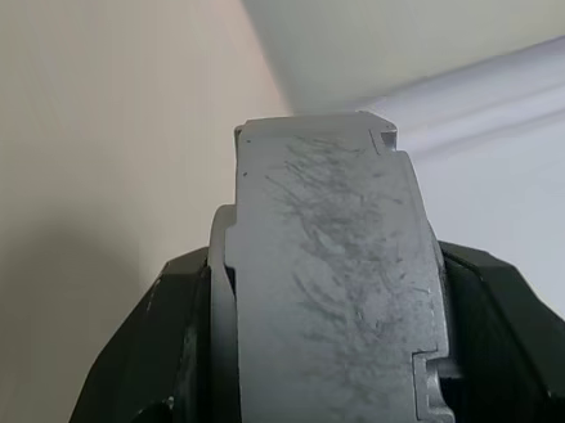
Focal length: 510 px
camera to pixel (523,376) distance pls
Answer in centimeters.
Roughly 6.4 cm.

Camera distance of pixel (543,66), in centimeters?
That's 82.4 cm.

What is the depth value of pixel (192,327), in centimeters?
Looks like 7.1 cm.

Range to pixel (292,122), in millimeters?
Its depth is about 100 mm.

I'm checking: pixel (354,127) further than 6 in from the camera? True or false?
False.

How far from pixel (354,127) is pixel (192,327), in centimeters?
Around 4.9 cm.

